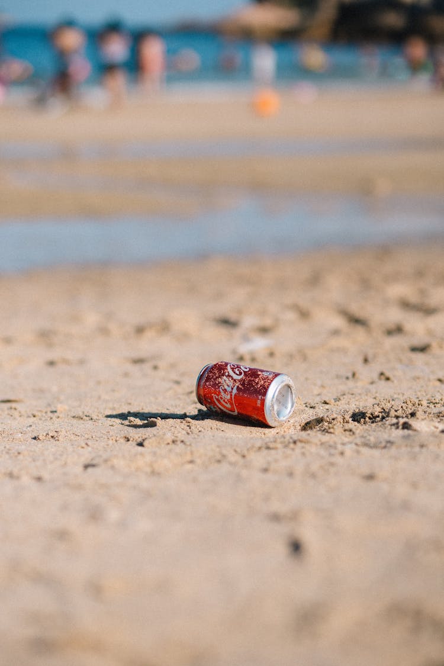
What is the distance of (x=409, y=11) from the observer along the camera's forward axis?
56.0 metres

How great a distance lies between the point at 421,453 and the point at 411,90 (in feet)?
82.0

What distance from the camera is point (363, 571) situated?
6.60 ft

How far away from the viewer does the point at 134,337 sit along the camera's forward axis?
4.71m

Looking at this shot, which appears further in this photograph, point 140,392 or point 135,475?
point 140,392

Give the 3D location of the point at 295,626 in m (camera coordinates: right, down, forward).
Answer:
(0.17, 0.68, 1.83)

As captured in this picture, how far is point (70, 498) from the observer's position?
2438 mm

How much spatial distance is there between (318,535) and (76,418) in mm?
1472

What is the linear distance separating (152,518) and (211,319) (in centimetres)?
280

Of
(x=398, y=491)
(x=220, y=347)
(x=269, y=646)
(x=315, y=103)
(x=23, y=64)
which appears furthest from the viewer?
(x=23, y=64)

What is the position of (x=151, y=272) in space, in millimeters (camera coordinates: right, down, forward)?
(-595, -513, 6656)

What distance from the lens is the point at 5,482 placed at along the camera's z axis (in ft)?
8.49

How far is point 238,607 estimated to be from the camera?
190cm

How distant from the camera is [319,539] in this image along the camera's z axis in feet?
7.00

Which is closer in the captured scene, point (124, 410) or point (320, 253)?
point (124, 410)

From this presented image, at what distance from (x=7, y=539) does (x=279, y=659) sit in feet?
2.92

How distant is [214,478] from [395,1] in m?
60.3

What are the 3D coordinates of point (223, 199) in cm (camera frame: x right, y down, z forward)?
(2, -164, 977)

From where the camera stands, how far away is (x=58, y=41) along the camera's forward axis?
20125 mm

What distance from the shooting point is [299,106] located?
68.7 ft

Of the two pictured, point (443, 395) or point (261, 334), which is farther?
point (261, 334)

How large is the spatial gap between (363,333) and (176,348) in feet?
3.53

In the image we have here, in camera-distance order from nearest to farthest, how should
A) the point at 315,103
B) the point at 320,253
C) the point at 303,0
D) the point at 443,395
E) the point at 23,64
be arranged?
the point at 443,395 < the point at 320,253 < the point at 315,103 < the point at 23,64 < the point at 303,0
